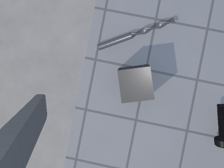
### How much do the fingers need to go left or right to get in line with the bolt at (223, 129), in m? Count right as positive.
+0.092

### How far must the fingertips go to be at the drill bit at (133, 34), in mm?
160

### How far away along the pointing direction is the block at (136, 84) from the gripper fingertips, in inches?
4.7

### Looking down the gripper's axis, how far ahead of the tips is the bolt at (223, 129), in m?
0.120

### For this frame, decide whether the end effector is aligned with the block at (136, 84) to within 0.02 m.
no

